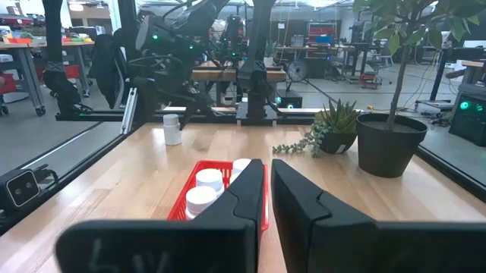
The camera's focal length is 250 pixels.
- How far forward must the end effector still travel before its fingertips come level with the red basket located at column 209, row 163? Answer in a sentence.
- In the pointing direction, the distance still to close between the jaws and the red basket located at column 209, row 163 is 10.5 in.
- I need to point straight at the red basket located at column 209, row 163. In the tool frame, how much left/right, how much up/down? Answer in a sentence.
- Aligning the claw with the red basket located at column 209, row 163 in the gripper's frame takes 2.5 in left and 5.0 in down.
